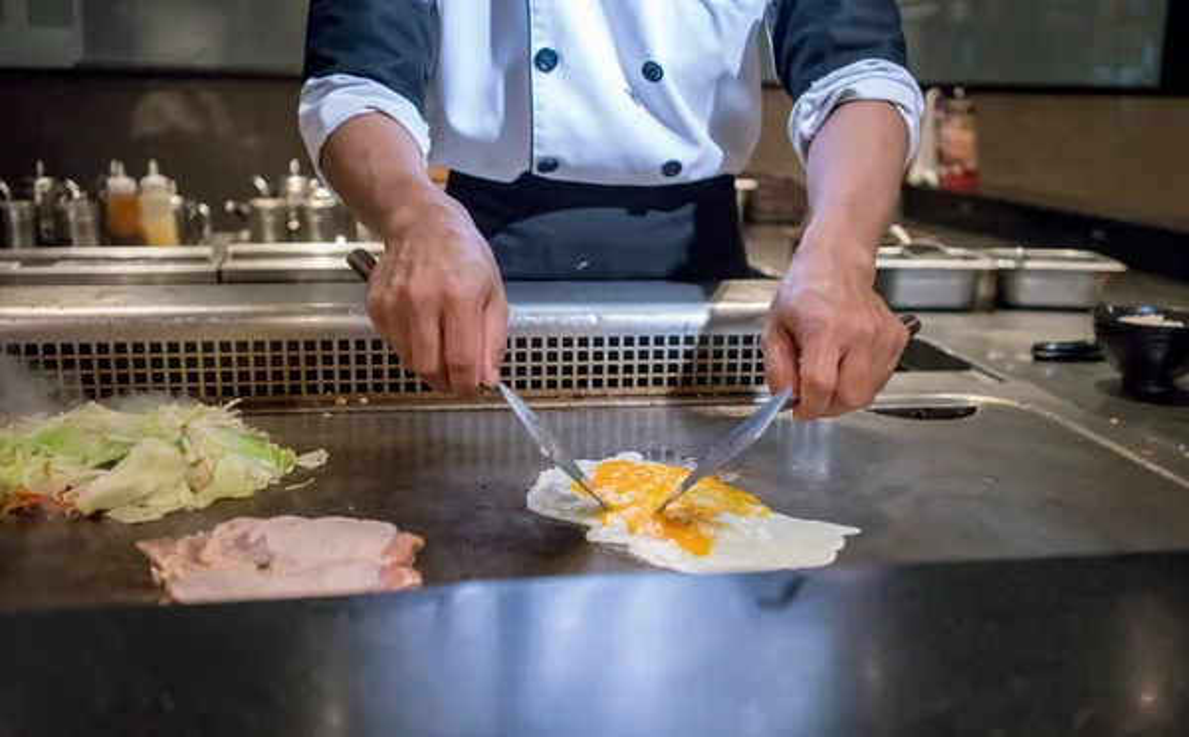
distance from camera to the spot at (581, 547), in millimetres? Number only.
1200
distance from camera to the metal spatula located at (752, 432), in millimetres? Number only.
1276
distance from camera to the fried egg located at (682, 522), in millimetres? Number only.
1233
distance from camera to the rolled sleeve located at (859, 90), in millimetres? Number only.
1452
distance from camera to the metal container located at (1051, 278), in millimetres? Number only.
1991
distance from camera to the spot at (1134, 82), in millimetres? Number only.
2956
